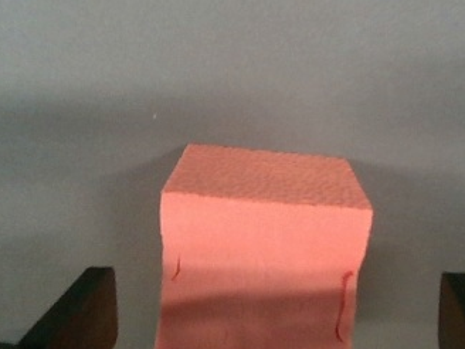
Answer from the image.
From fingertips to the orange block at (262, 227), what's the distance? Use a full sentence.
From the fingertips, the distance to the orange block at (262, 227) comes to 3.4 centimetres.

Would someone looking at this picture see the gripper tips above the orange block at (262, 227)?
No.

